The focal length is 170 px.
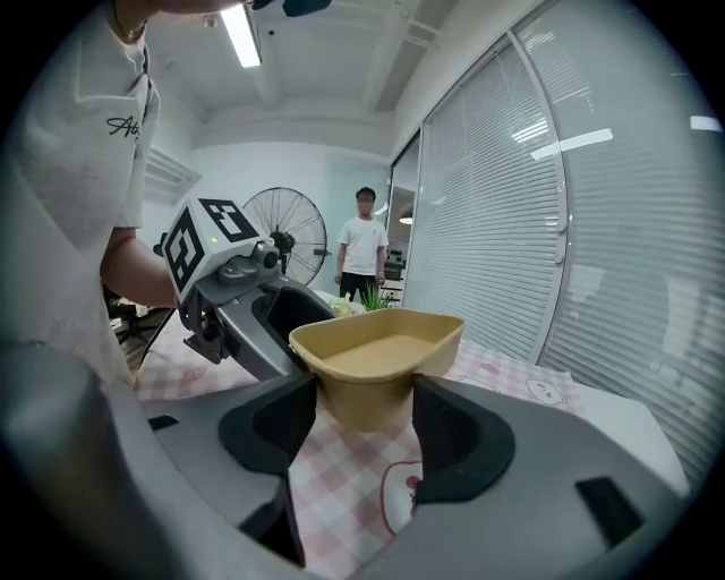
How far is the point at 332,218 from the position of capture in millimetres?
2027

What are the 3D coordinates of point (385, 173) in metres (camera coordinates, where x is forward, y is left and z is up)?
(2.027, -0.274, 1.565)

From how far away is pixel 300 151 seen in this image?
5.890ft

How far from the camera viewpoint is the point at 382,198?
209.0 centimetres

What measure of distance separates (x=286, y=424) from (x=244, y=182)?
272.8 cm

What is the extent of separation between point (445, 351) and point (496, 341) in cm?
67.8

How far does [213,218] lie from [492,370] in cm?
46.8

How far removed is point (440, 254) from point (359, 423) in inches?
42.56

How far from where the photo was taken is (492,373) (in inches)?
10.61

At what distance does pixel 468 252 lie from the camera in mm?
777

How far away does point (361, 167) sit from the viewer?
1.958 metres

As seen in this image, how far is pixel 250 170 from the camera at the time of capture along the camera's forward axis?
5.698 feet

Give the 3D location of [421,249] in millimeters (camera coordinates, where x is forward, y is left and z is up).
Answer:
(1220, -421, 305)

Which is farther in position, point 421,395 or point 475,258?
point 475,258

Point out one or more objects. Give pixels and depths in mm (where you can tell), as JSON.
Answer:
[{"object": "person standing", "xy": [364, 255], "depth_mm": 1563}, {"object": "container", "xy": [380, 356], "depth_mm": 146}, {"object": "floor fan", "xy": [283, 232]}]

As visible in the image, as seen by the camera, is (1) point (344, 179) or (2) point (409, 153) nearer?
(2) point (409, 153)

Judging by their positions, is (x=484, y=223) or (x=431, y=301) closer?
(x=484, y=223)

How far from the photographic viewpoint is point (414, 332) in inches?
6.84
